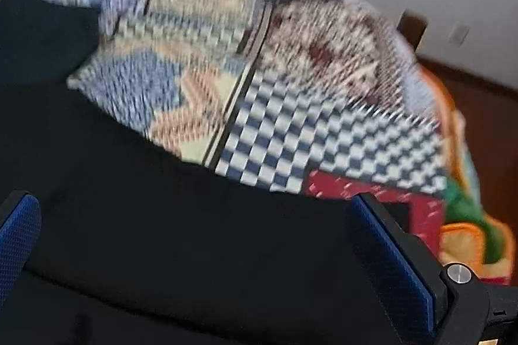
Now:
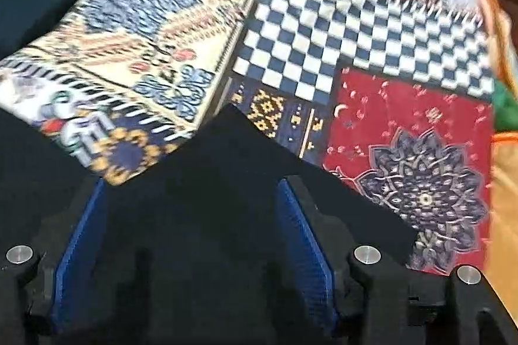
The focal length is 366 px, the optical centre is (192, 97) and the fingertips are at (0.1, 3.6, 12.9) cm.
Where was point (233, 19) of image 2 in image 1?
[216, 123]
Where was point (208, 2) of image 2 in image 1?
[194, 104]
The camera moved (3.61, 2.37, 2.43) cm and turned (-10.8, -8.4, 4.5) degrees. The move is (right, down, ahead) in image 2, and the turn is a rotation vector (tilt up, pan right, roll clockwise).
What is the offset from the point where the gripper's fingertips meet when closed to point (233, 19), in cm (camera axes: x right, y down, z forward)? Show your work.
In image 1: (216, 123)
Lens distortion: small
Corrected for the turn = (216, 123) rotated by (10.8, 8.4, -4.5) degrees = (270, 49)
Shift in x = 270 - 233 = 37 px
Pixels from centre = 270 - 192 = 78 px
Depth = (focal length * move right - pixels from centre * move ahead) / shift = (366 * 3.61 - 78 * 2.43) / 37 = (1321.26 - 189.54) / 37 = 1131.72 / 37 = 30.6 cm
Right of the camera = (x - centre x) * depth / focal length = (233 - 192) * 30.6 / 366 = 3.4 cm
Down from the camera = (y - centre y) * depth / focal length = (19 - 97) * 30.6 / 366 = -6.5 cm
From the fingertips = (right, down, depth) - fingertips = (3.4, -6.5, 30.6) - (0.1, 3.6, 12.9) = (3.3, -10.1, 17.7) cm
Would closing now pinch that exact spot? no
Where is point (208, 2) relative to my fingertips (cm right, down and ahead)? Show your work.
In image 1: (194, 104)
Lens distortion: small
Corrected for the turn = (194, 104) rotated by (10.8, 8.4, -4.5) degrees = (246, 32)
Shift in x = 246 - 208 = 38 px
Pixels from centre = 246 - 192 = 54 px
Depth = (focal length * move right - pixels from centre * move ahead) / shift = (366 * 3.61 - 54 * 2.43) / 38 = (1321.26 - 131.22) / 38 = 1190.04 / 38 = 31.3 cm
Right of the camera: about 1.4 cm
Down from the camera: about -8.3 cm
From the fingertips = (right, down, depth) - fingertips = (1.4, -8.3, 31.3) - (0.1, 3.6, 12.9) = (1.3, -11.9, 18.4) cm
Would closing now pinch that exact spot? no
